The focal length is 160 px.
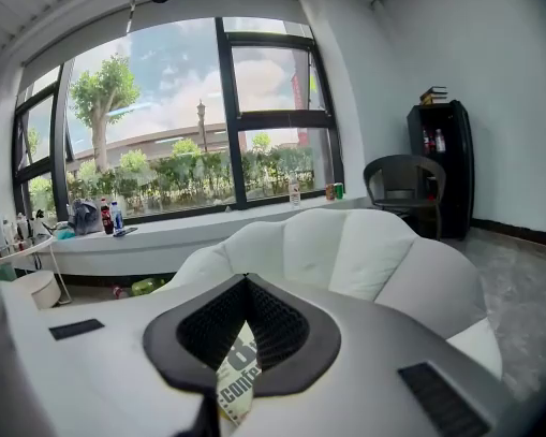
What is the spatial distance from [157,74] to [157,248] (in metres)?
1.38

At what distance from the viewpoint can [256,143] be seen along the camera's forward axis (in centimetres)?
121.3

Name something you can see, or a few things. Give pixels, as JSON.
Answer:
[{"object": "wide window", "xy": [172, 115]}, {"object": "black cabinet", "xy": [442, 160]}]

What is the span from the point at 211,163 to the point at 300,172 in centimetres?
76.1

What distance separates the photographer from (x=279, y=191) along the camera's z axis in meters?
1.37

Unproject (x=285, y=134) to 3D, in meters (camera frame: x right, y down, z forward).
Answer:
(0.125, -0.702, 1.273)

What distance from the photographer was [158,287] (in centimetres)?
81.9

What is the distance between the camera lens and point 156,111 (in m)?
0.90

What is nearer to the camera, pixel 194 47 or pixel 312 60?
pixel 194 47

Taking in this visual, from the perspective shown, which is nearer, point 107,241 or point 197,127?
point 107,241

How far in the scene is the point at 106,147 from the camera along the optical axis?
0.83m

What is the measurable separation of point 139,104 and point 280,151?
125.3cm

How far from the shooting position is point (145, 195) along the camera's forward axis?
1039mm

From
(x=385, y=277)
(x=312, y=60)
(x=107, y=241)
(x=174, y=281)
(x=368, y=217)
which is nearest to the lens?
(x=385, y=277)

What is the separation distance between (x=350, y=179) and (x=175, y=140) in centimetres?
146.4

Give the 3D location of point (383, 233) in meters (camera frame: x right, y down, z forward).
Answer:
(0.338, 0.052, 0.468)

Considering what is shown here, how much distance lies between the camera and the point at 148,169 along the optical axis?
99.9 cm

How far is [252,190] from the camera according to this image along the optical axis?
1.29 metres
